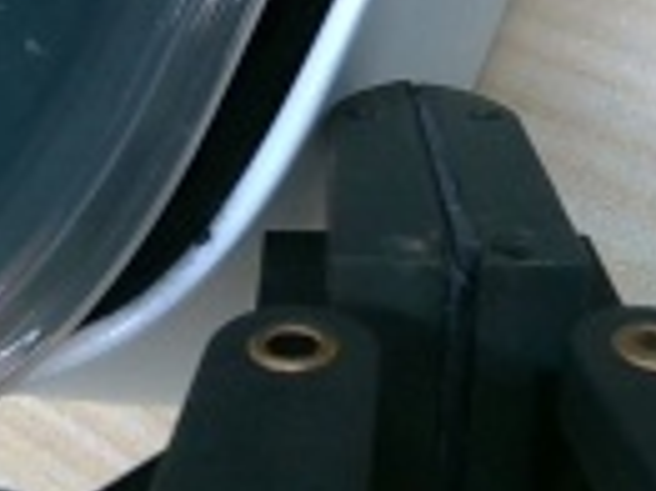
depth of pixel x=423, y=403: 0.08 m
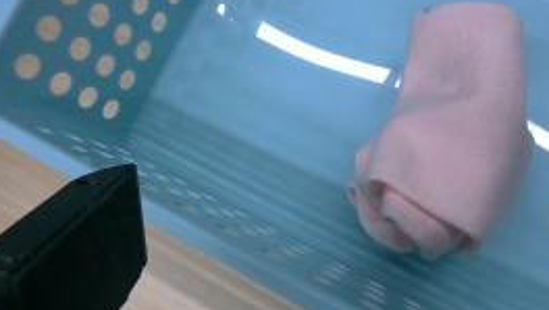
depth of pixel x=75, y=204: 0.07 m
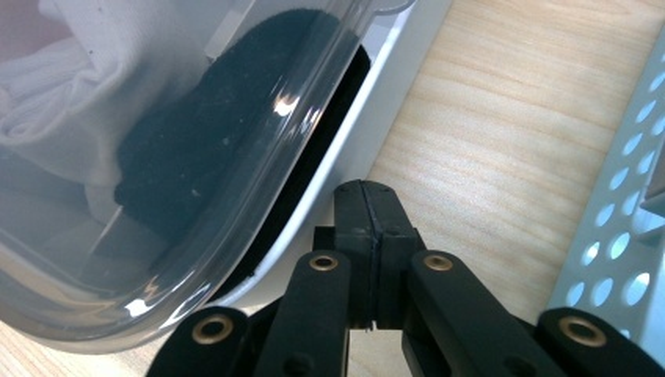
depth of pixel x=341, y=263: 0.07 m
